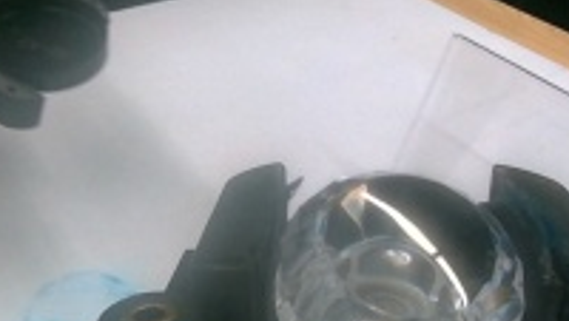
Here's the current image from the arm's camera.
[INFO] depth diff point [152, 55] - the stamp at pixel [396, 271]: 0.392 m
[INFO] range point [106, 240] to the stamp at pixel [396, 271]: 0.255 m
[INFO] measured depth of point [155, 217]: 0.330 m
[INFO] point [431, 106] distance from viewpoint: 0.314 m
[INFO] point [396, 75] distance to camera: 0.456 m
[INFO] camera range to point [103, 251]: 0.310 m
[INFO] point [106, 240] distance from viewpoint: 0.316 m
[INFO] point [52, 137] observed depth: 0.389 m
